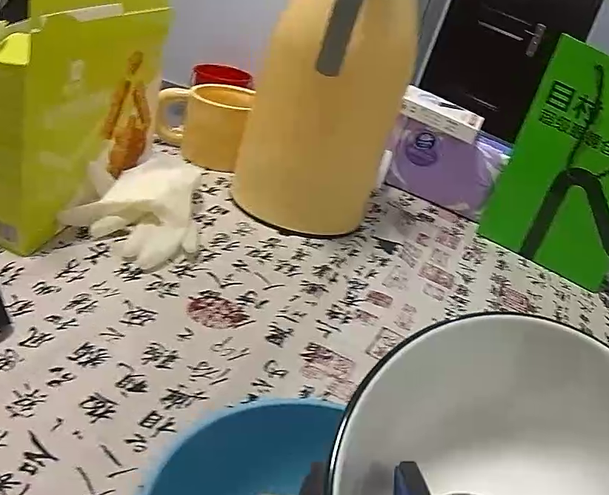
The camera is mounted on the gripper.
Prompt: What's the depth of the spot at <15, 237> in this frame? No need to be exact.
Response: 0.40 m

Prompt: From where the camera stands, is the spot at <541, 142> or the spot at <105, 253> closer?
Response: The spot at <105, 253>

Prompt: Is the spot at <252, 288> located more distant from the camera compared to the spot at <589, 243>? True or false?
Response: False

Prompt: Give me the depth of the spot at <289, 450>. No need to be exact.
Response: 0.25 m

Prompt: Report the depth value at the spot at <483, 440>. No need to be exact.
Response: 0.16 m

Prompt: how far between the spot at <483, 440> and the spot at <252, 288>
No need to be exact.
Response: 0.30 m

